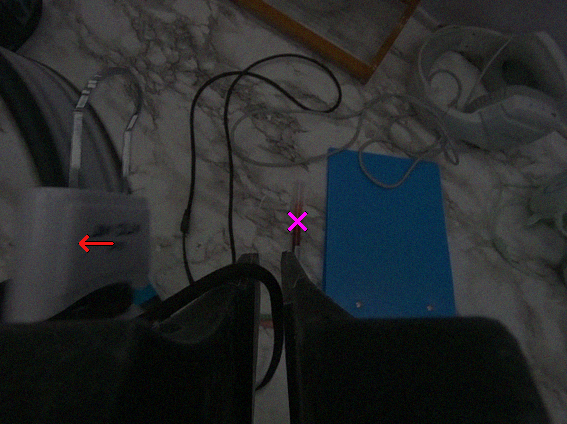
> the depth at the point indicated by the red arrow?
about 90 millimeters
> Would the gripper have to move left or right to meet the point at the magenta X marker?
right
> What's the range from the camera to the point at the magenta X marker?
about 432 millimeters
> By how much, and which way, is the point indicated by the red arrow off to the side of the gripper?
48 millimeters left
